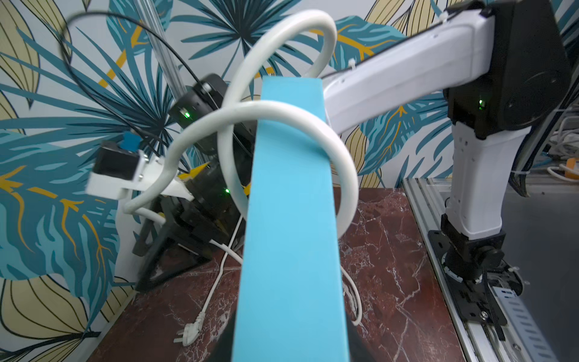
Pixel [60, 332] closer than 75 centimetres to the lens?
yes
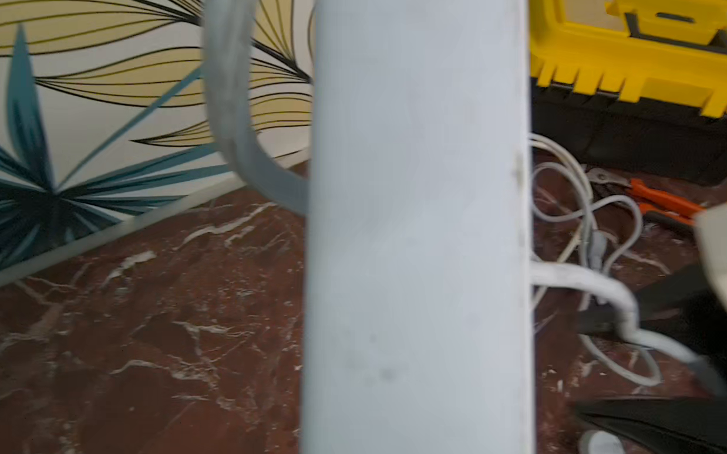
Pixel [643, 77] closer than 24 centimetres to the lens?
no
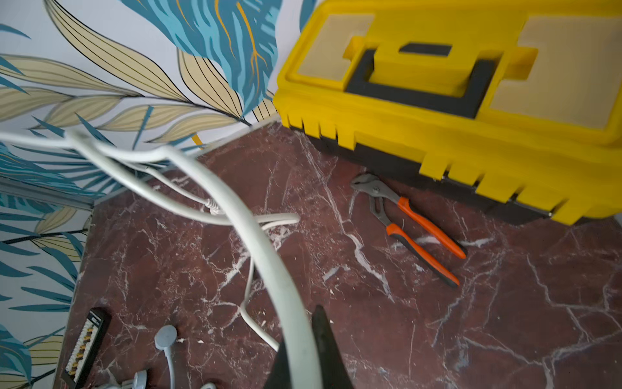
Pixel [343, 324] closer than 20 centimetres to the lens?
no
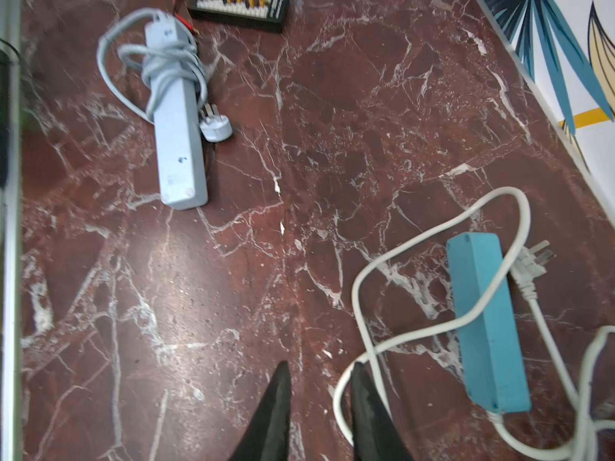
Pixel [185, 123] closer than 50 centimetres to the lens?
yes
